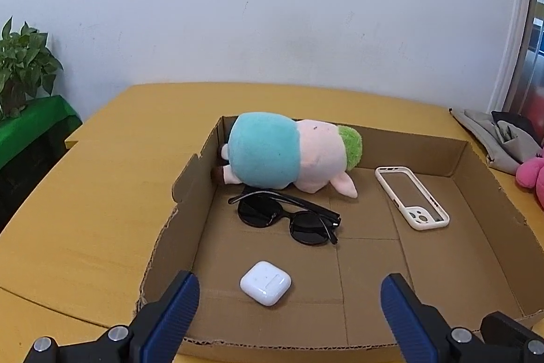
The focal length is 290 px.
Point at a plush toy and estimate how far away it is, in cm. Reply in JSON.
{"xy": [270, 152], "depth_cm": 35.2}
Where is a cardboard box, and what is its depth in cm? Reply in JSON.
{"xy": [478, 266], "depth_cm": 33.2}
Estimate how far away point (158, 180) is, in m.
0.432
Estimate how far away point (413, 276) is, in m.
0.317
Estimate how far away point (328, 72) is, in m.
0.828
